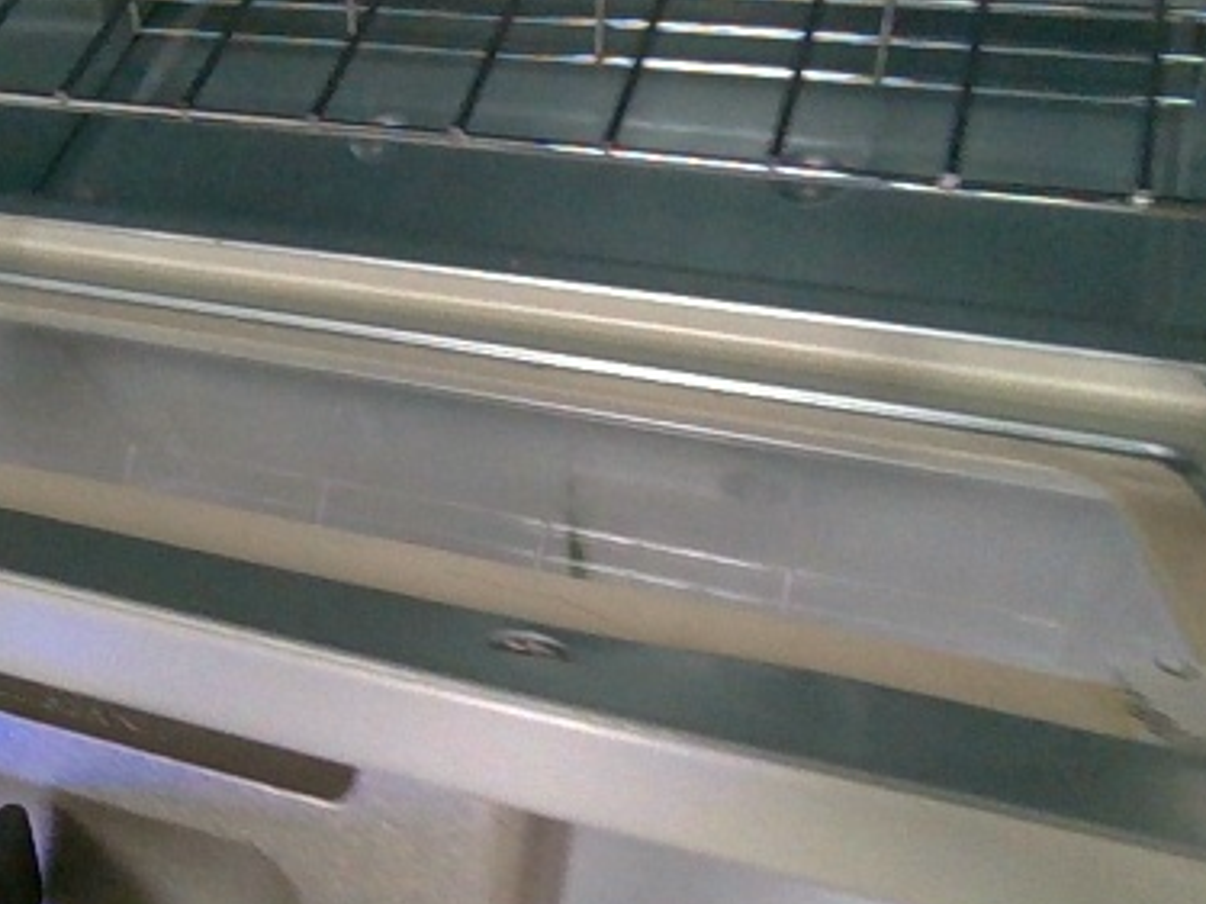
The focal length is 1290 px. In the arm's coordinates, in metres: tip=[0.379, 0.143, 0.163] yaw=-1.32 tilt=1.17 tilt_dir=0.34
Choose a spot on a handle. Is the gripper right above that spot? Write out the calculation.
Handle: pixel (210, 863)
Going straight down, the gripper lands at: (532, 839)
Gap right in the image ≈ -0.025 m
Gap up in the image ≈ -0.003 m
Image right, in the arm's axes = (cos(yaw), sin(yaw)) = (cos(-1.32), sin(-1.32)) = (0.248, -0.969)
Image up, in the arm's axes = (-sin(yaw), cos(yaw)) = (0.969, 0.248)
Move = gap right × image right + gap up × image up = -0.025 × (0.248, -0.969) + (-0.003) × (0.969, 0.248) = (-0.009, 0.023) m
Target = tip + move = (0.379, 0.143) + (-0.009, 0.023) = (0.370, 0.166) m
Distance to move = √((-0.009)² + 0.023²) = 0.025 m
Lined up (within 0.02 m)? 0.025 ≥ 0.02, so no
